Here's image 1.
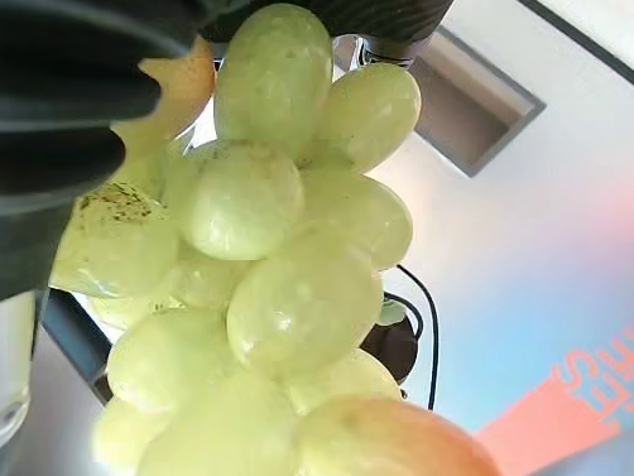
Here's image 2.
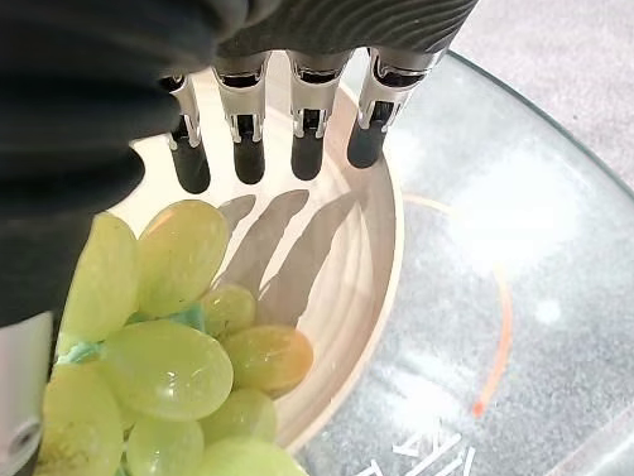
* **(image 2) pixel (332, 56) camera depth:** 5.5 inches
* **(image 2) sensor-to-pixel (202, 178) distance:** 6.4 inches
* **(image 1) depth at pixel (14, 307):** 2.3 inches
